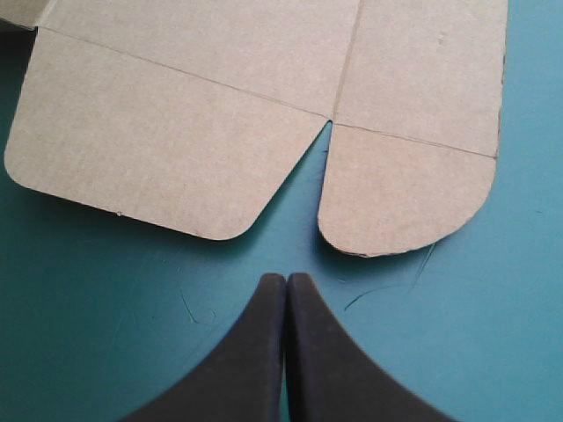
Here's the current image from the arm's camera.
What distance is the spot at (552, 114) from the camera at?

26.8 centimetres.

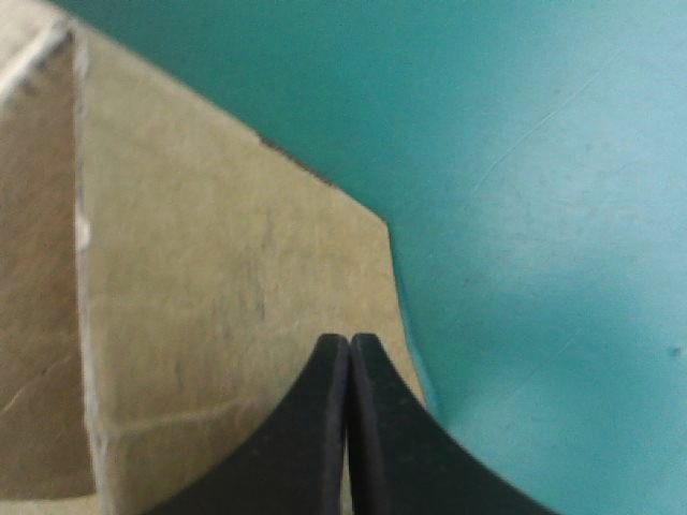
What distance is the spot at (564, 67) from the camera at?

23.3 centimetres.

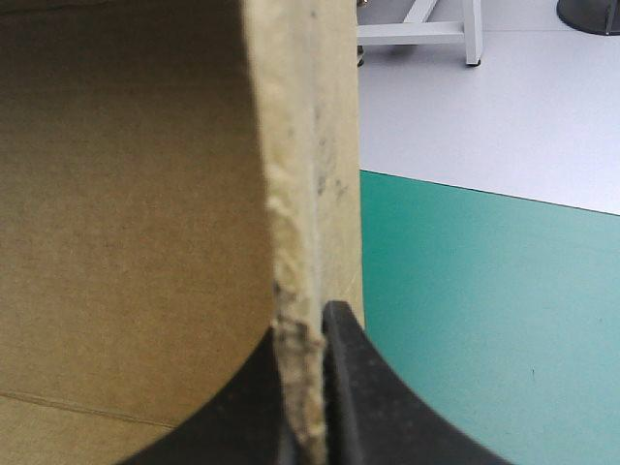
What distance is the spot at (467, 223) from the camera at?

61.0 centimetres.

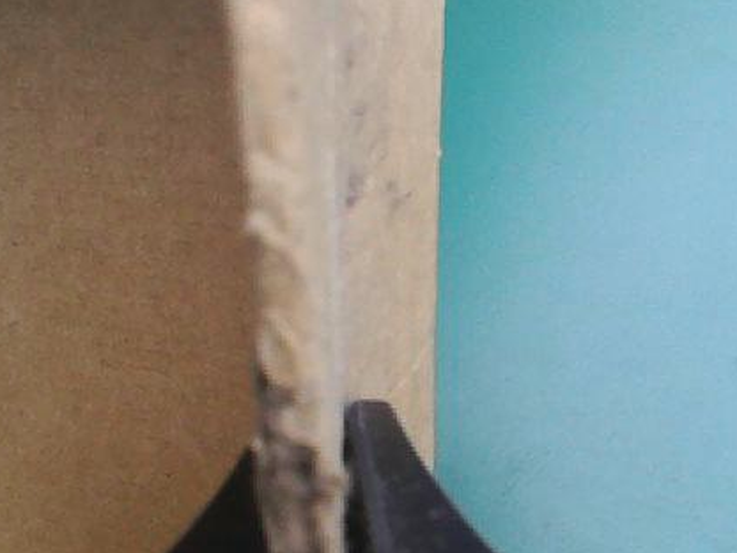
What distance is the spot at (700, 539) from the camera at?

41.0 centimetres.

